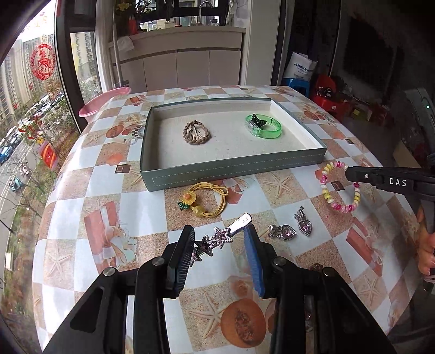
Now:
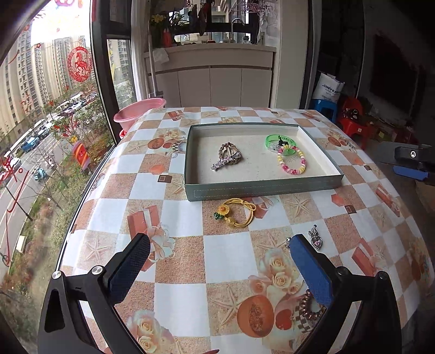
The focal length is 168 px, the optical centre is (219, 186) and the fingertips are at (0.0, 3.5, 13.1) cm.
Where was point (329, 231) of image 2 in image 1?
[317, 213]
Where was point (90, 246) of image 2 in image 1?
[52, 257]
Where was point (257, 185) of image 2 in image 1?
[227, 164]
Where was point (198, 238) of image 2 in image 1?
[162, 235]
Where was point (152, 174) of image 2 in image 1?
[109, 166]
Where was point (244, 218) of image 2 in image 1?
[215, 205]
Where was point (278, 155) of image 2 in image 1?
[251, 131]
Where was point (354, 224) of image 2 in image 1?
[344, 202]
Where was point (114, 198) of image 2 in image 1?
[71, 198]
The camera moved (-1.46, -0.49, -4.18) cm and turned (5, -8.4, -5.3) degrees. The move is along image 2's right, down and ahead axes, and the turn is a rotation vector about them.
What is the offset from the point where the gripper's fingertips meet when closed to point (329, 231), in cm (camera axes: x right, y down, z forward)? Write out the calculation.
Match in image 1: (317, 213)
Lens distortion: too large to triangulate
Estimated depth ~ 21.4 cm
Right of the camera ~ 17.1 cm
Down from the camera ~ 7.1 cm
Offset = (right, down, depth) - fingertips = (17.1, 7.1, 21.4) - (0.0, 3.5, 13.1) = (17.1, 3.6, 8.3) cm
Between the fingers? no
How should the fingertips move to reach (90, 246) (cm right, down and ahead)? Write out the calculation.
Match in image 1: (52, 257)
Lens distortion: too large to triangulate
Estimated depth ~ 18.3 cm
Right of the camera ~ -19.0 cm
Down from the camera ~ 8.9 cm
Offset = (right, down, depth) - fingertips = (-19.0, 8.9, 18.3) - (0.0, 3.5, 13.1) = (-19.0, 5.4, 5.2) cm
Between the fingers? no
